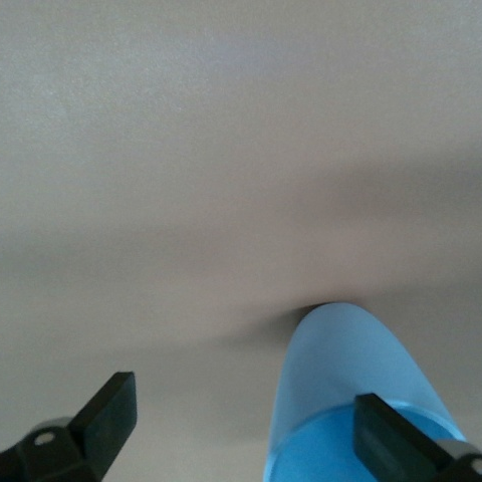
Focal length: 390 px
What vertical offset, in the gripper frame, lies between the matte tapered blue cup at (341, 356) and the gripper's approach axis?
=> up by 0.9 centimeters
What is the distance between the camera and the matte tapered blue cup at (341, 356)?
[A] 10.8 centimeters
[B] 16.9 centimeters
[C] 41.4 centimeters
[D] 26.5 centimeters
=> [B]
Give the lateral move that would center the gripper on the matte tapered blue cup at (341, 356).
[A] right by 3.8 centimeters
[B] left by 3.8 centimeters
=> [A]
